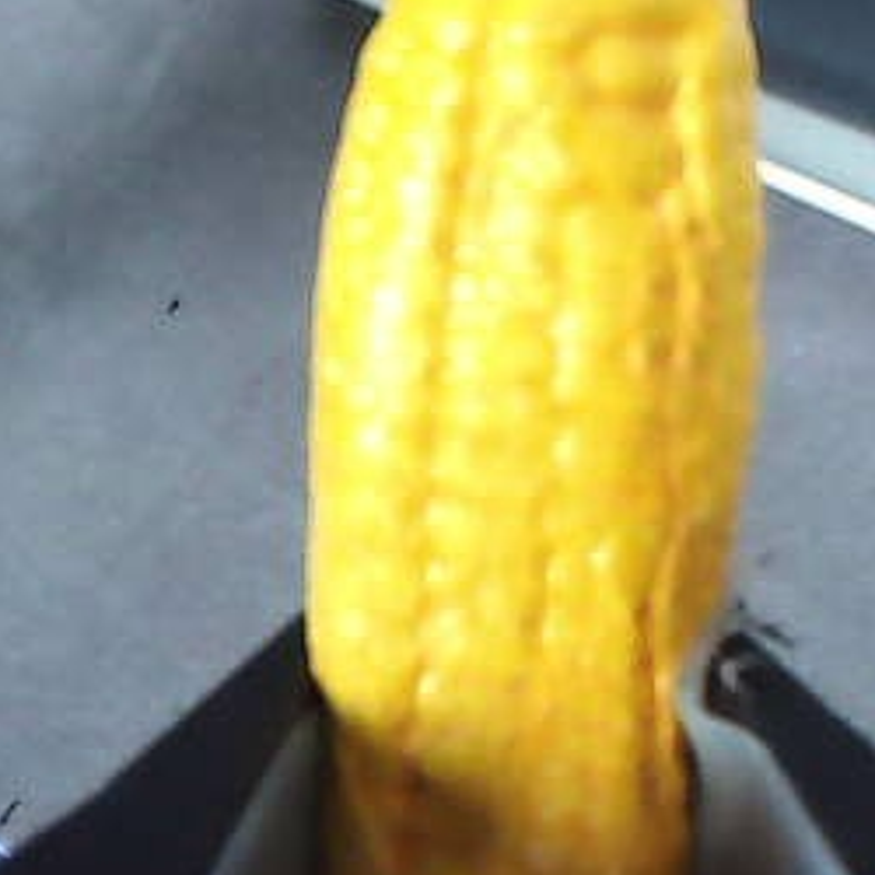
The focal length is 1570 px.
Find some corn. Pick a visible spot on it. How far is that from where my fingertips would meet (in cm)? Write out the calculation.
Where the fingertips would meet: pixel (513, 656), depth: about 13.4 cm
Corn: pixel (537, 288), depth: about 10.9 cm
Forward = object depth - fingertip depth = 10.9 - 13.4 = -2.5 cm
Right of the fingertips: about 0.2 cm
Down from the fingertips: about -3.0 cm
Distance = sqrt(forward^2 + right^2 + down^2) = sqrt((-2.5)^2 + 0.2^2 + (-3.0)^2) = 3.9 cm
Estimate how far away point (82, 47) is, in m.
0.561
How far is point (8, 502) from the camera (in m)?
0.488
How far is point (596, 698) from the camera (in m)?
0.111
